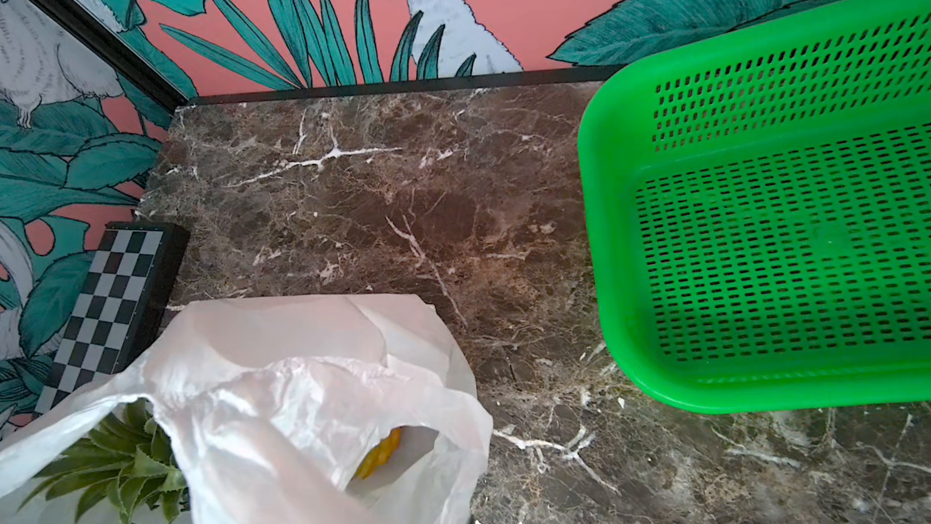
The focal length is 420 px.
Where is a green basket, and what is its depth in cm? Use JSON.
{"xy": [818, 161], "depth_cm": 37.1}
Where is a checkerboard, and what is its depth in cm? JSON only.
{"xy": [113, 323], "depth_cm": 56.6}
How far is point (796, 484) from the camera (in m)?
0.32
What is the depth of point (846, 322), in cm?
33.1
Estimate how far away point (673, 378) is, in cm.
28.0
